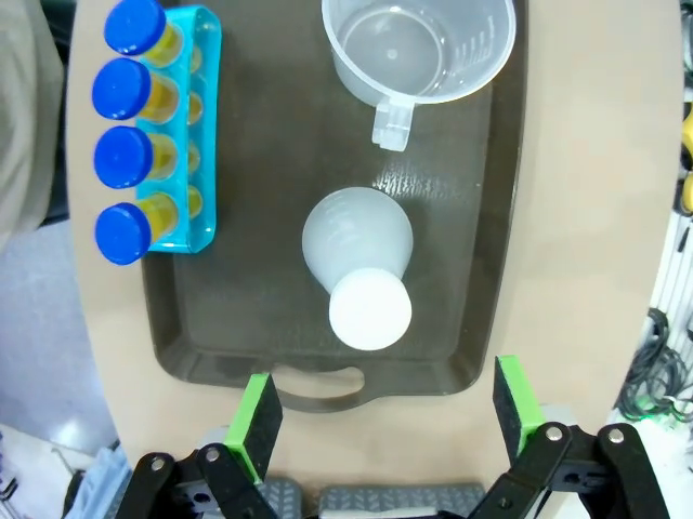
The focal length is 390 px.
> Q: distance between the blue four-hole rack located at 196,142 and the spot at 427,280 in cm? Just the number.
21.0
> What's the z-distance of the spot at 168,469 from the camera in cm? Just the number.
9.3
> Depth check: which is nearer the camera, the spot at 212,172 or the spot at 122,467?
spot at 212,172
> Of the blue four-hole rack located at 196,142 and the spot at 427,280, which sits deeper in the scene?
spot at 427,280
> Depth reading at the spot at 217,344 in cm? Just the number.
34.0
